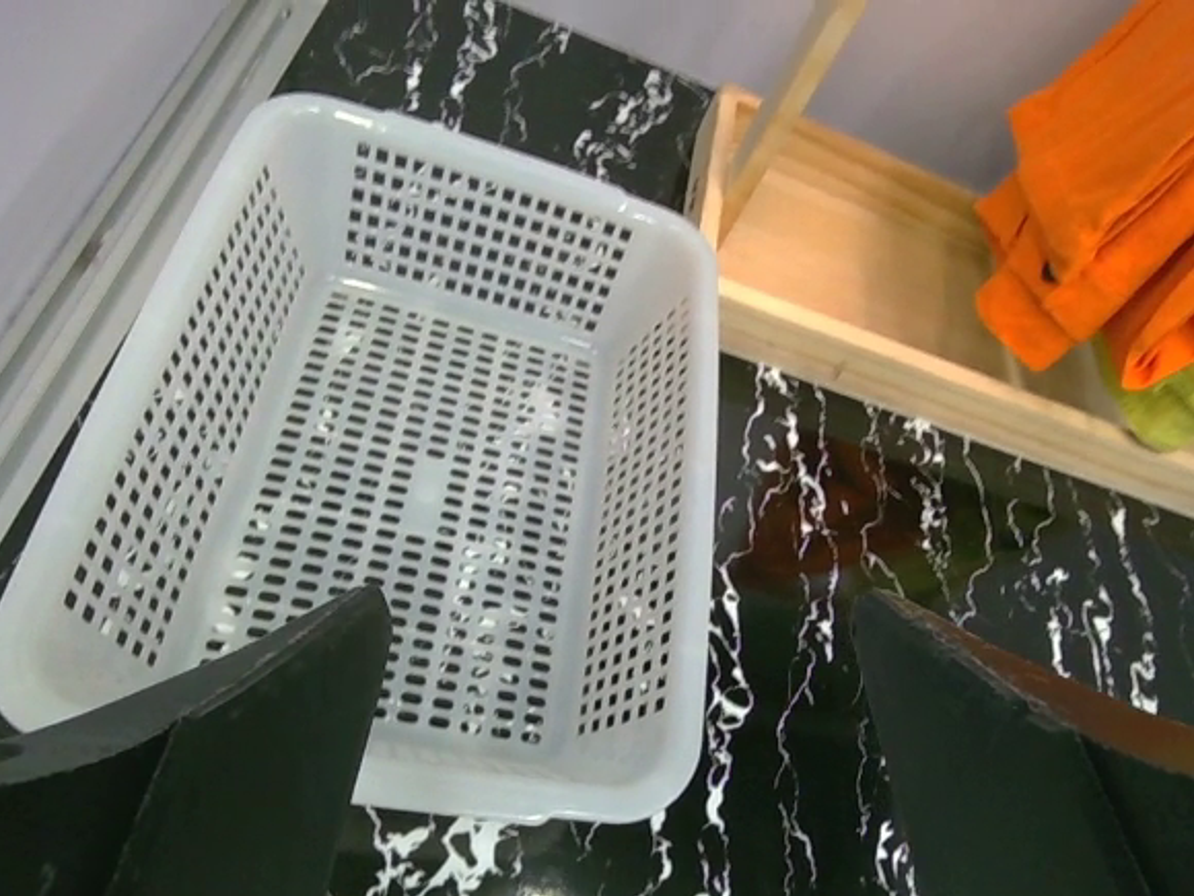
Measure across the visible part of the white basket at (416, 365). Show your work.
Actual size: about 26.6 cm
Opposite edges: (99, 397), (710, 531)
Size in the image = sqrt((710 - 99)^2 + (531 - 397)^2) = 626 px
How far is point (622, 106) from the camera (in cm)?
68.7
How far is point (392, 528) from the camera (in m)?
0.440
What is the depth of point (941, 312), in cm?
69.3
